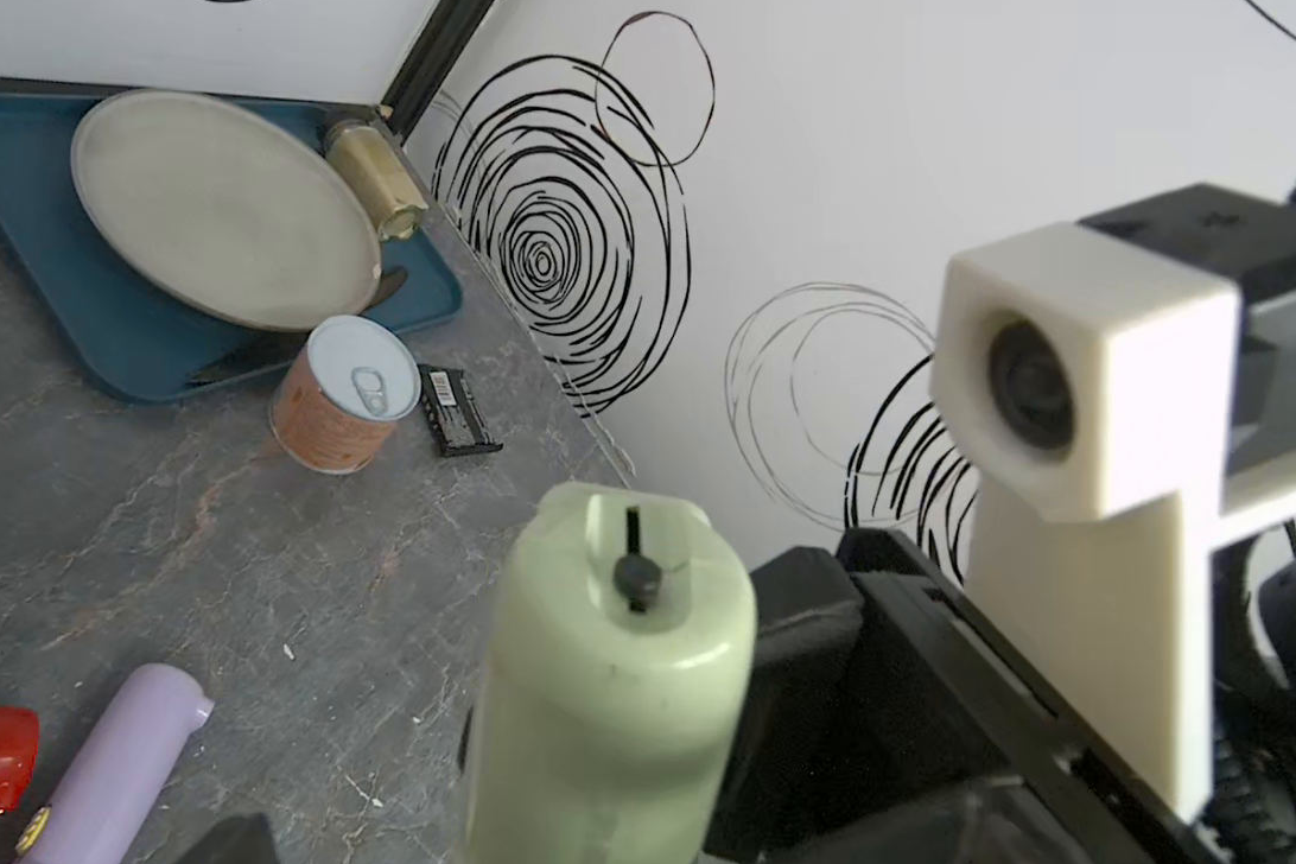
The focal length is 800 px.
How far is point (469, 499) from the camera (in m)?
0.583
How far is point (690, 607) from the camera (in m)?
0.099
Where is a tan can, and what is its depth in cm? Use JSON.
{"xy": [349, 387], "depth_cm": 48.6}
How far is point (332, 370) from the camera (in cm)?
48.2
